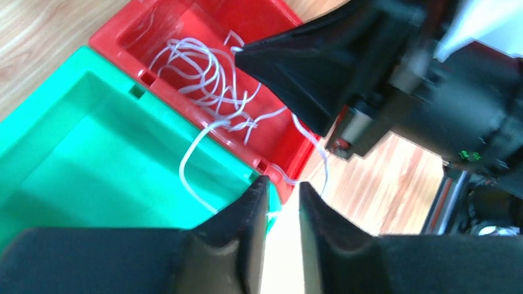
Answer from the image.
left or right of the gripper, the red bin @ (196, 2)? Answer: Hmm, left.
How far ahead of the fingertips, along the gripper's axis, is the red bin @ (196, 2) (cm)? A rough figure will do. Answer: About 18 centimeters along the axis.
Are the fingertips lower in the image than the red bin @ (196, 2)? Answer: Yes.
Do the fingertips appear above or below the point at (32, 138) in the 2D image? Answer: In the 2D image, the fingertips are below the point at (32, 138).
